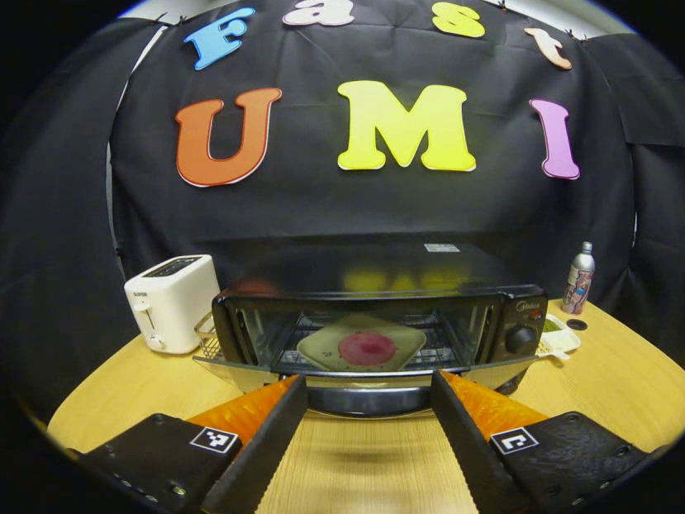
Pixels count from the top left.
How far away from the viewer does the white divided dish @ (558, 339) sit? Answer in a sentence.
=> The range from the camera to the white divided dish @ (558, 339) is 31.7 centimeters.
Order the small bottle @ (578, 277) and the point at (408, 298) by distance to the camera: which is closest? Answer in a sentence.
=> Of the point at (408, 298) and the small bottle @ (578, 277), the one nearer the lens is the point at (408, 298).
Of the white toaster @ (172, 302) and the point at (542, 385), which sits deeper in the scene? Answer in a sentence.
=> Of the white toaster @ (172, 302) and the point at (542, 385), the camera is farther from the white toaster @ (172, 302).
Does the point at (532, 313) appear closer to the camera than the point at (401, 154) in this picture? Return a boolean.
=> True
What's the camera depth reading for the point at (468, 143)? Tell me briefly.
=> The point at (468, 143) is at a depth of 52.7 centimeters.
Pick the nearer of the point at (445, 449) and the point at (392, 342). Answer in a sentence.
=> Out of the point at (445, 449) and the point at (392, 342), closest to the camera is the point at (445, 449).
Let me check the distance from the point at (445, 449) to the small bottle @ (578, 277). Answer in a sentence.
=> The straight-line distance between the point at (445, 449) and the small bottle @ (578, 277) is 45.5 centimeters.
